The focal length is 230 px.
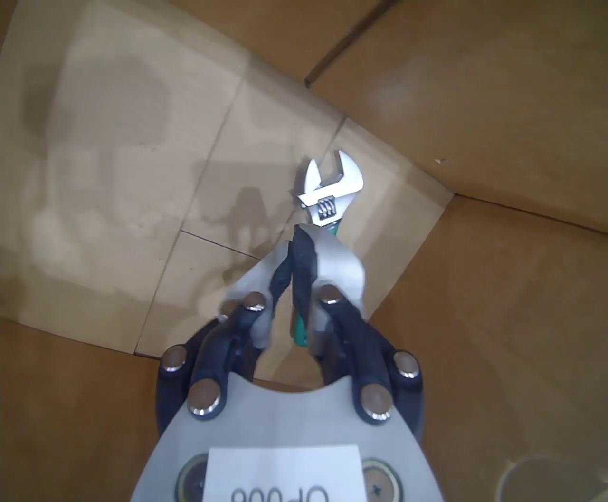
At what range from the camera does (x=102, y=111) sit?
11.3cm

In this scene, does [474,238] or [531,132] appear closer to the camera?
[531,132]

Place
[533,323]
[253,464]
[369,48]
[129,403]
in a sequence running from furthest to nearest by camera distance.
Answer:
1. [129,403]
2. [533,323]
3. [369,48]
4. [253,464]

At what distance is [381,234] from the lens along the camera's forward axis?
0.563 ft

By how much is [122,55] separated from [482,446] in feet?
0.877

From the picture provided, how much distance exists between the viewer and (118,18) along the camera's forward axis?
0.323 feet

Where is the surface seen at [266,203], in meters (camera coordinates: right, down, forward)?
(-0.019, -0.025, 0.149)

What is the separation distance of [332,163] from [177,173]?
0.094 meters

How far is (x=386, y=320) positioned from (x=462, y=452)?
93 mm

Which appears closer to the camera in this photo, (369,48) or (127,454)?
(369,48)

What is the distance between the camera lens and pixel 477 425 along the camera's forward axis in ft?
0.354

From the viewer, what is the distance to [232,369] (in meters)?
0.068

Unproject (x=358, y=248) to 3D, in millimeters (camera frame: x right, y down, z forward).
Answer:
(48, 5, 172)

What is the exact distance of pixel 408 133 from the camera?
0.378 feet

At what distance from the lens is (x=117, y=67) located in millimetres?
107

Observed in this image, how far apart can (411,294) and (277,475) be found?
16.4cm

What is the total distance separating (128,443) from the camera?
0.122m
